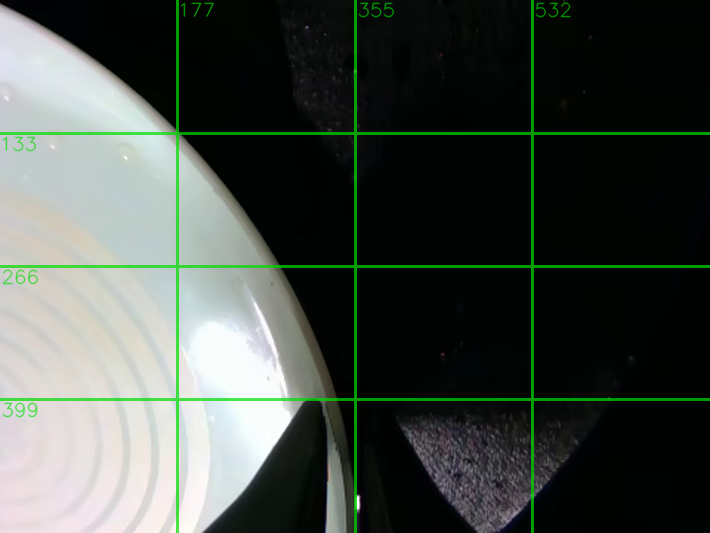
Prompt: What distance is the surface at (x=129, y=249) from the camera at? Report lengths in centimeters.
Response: 10.0

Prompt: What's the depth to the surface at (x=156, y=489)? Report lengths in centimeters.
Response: 11.6

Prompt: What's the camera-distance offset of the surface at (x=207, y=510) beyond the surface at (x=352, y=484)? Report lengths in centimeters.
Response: 2.0

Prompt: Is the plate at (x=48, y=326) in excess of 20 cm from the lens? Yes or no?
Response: No.

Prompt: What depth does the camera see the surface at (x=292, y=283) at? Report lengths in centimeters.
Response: 9.7

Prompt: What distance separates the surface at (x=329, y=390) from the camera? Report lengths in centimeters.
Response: 9.5

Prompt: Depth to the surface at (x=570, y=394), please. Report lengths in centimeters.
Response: 9.5

